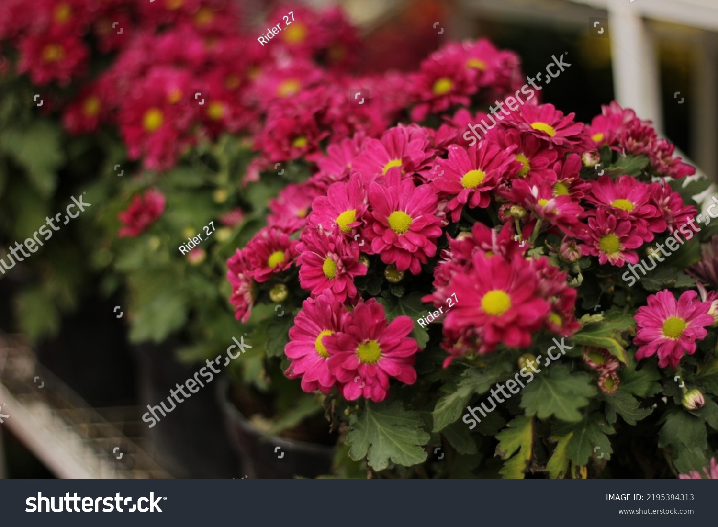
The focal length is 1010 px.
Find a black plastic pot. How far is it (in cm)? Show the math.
Pixel: (271, 447)
Opposite edges: (218, 397), (330, 473)
Span in the image = √((330 − 218)² + (473 − 397)²) = 135 px
Actual span ≈ 9.0 cm
Distance = focal length × actual span / span in the image = 1010 × 9.0 / 135 = 67.3 cm
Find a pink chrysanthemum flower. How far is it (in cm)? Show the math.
Pixel: (498, 302)
Opposite edges: (446, 288), (548, 315)
Span in the image = √((548 − 446)² + (315 − 288)²) = 106 px
Actual span ≈ 4.6 cm
Distance = focal length × actual span / span in the image = 1010 × 4.6 / 106 = 43.8 cm
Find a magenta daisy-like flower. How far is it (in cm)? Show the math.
Pixel: (403, 222)
Opposite edges: (393, 168), (412, 274)
Span in the image = √((412 − 393)² + (274 − 168)²) = 108 px
Actual span ≈ 5.3 cm
Distance = focal length × actual span / span in the image = 1010 × 5.3 / 108 = 49.6 cm
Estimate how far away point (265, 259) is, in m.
0.545
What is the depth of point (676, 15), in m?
0.779
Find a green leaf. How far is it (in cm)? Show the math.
Pixel: (387, 436)
Opposite edges: (349, 431), (428, 441)
Span in the image = √((428 − 349)² + (441 − 431)²) = 80 px
Actual span ≈ 4.0 cm
Distance = focal length × actual span / span in the image = 1010 × 4.0 / 80 = 50.5 cm
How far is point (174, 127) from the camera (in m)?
0.806
